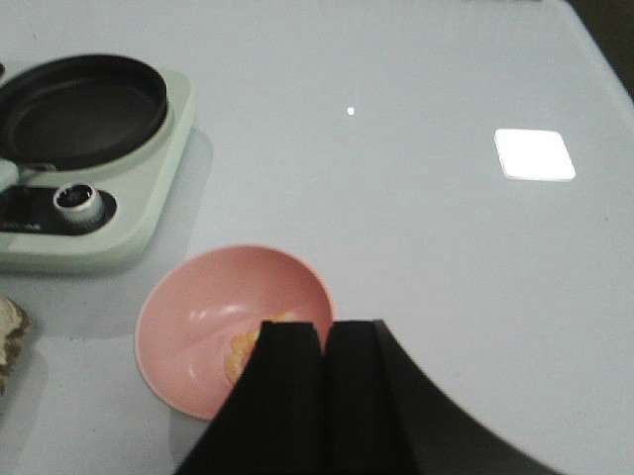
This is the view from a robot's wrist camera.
Q1. Give me the range from the camera to the surface at column 310, row 372.
A1. 9.1 centimetres

Q2. I want to know how far the surface at column 162, row 171 is from the camera.
A2. 42.7 centimetres

Q3. Camera distance of the surface at column 27, row 203?
A3. 39.7 centimetres

